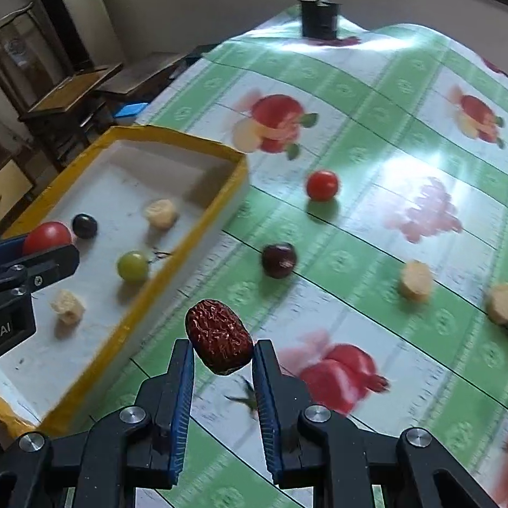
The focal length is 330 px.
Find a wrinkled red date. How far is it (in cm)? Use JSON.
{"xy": [218, 335], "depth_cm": 11.8}
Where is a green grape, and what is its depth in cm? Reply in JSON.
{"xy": [133, 264], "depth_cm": 26.8}
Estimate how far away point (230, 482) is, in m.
0.187
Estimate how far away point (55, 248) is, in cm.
16.7
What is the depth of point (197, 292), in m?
0.272
